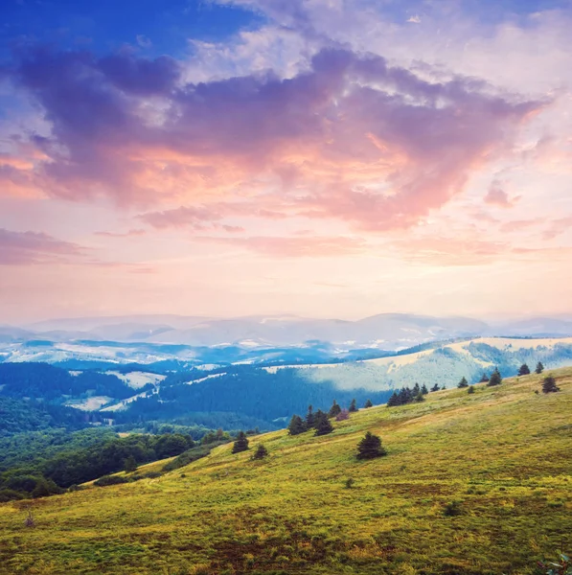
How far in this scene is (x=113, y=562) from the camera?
95.0ft

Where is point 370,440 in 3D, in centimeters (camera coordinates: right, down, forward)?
(1303, 2361, 5719)

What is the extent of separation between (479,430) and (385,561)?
131 feet

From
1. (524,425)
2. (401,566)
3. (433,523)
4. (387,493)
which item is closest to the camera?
(401,566)

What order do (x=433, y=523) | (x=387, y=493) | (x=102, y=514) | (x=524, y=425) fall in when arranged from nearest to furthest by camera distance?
(x=433, y=523)
(x=387, y=493)
(x=102, y=514)
(x=524, y=425)

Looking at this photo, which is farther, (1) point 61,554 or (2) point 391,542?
(1) point 61,554

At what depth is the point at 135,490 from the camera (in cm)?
6444

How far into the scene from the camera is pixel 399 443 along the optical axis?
6056 centimetres

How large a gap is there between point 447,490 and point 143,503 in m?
38.7

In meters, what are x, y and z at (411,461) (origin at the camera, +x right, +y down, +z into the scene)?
(16.48, 22.83, 48.59)

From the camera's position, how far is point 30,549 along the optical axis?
33.8m

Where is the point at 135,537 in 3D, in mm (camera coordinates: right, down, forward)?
(-14083, 23368, 34656)

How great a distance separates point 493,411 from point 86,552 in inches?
2573

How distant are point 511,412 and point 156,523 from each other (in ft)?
190

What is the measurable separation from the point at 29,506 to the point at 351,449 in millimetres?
52237

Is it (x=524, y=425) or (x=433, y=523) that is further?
(x=524, y=425)

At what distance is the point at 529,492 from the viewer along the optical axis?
31875mm

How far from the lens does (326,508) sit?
121 ft

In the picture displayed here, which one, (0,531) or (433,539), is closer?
(433,539)

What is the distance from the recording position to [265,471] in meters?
62.3

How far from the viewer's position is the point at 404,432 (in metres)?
67.5

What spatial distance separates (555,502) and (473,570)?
11881mm

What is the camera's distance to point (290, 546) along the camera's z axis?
28.7m
